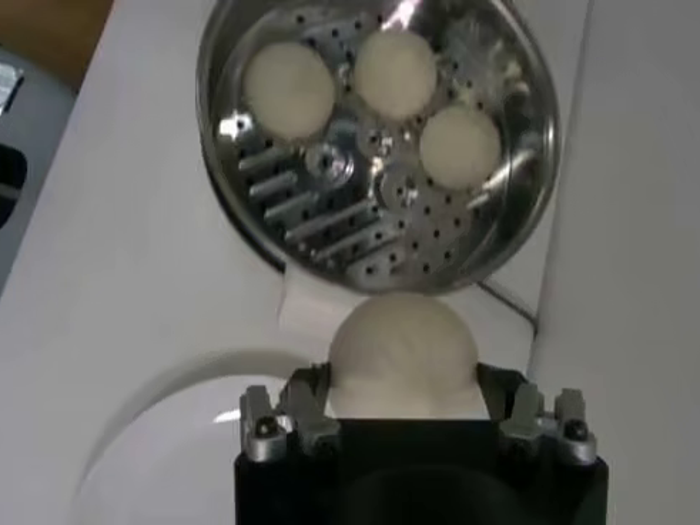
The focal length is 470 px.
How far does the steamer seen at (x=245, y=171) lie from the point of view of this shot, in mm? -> ~397 millimeters
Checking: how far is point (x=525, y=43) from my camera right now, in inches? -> ~15.6 inches
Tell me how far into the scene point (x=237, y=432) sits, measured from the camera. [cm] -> ~50.6 centimeters
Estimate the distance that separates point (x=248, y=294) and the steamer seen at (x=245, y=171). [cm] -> ~17.8 centimeters
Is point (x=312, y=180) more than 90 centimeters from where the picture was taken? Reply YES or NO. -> NO
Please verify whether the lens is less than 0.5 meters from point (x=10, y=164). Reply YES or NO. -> NO
